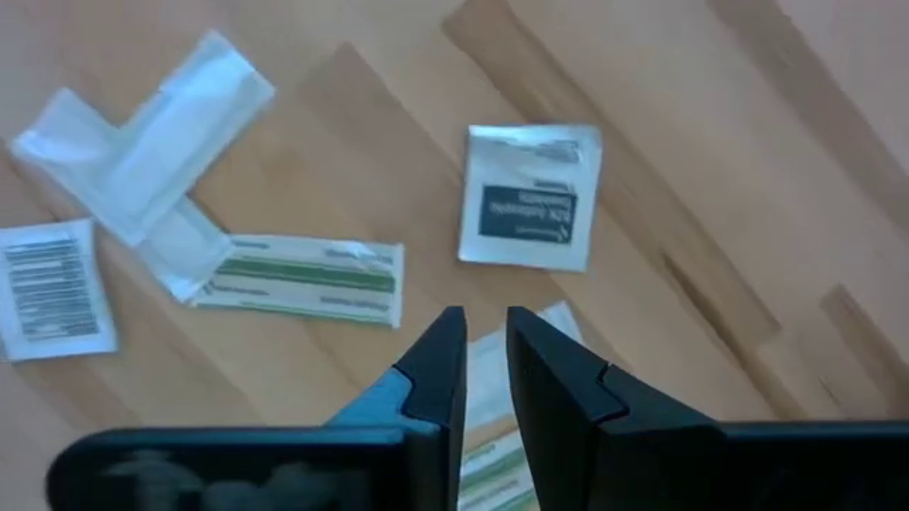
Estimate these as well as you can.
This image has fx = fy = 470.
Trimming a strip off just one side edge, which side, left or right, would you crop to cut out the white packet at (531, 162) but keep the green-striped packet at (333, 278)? right
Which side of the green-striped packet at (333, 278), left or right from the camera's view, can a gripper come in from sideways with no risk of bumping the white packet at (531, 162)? left
